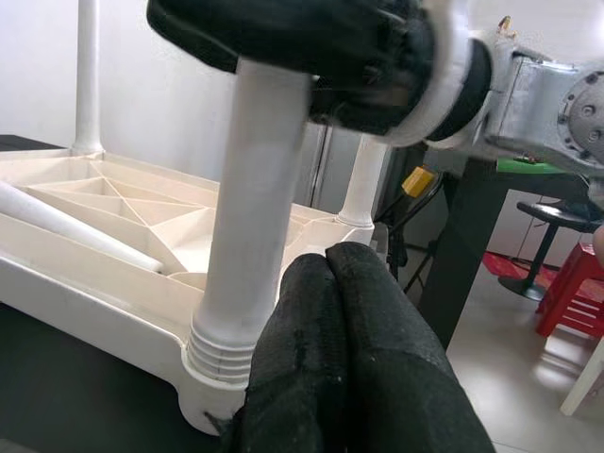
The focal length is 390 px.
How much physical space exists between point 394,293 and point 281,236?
0.411 ft

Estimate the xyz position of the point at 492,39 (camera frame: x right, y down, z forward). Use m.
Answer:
(0.089, -0.090, 0.182)

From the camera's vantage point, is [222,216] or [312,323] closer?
[312,323]

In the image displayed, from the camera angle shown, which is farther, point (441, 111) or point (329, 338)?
point (441, 111)

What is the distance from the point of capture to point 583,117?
19.4 cm

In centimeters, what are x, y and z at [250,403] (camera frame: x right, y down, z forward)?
(-0.9, 3.0, 6.5)

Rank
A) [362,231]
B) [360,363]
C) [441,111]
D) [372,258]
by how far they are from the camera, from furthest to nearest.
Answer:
1. [362,231]
2. [441,111]
3. [372,258]
4. [360,363]

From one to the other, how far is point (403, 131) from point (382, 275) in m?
0.129

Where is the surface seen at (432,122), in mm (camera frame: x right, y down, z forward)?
(62, -51, 186)

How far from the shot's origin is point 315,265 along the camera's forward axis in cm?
8.4

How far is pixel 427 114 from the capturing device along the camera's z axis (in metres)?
0.182

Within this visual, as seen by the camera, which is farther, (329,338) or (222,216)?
(222,216)

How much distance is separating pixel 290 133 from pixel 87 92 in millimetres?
574

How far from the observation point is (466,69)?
6.87 inches

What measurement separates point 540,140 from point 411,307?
17.7cm

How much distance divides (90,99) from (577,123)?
650mm

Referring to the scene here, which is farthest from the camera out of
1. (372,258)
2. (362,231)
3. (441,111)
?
(362,231)

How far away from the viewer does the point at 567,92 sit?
19.2cm

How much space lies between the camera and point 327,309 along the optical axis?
6.9 centimetres

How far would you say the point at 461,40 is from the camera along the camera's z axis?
0.550 ft

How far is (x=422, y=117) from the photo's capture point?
0.183 metres

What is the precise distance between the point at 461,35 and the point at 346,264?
139 millimetres

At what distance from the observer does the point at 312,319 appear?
6.6cm
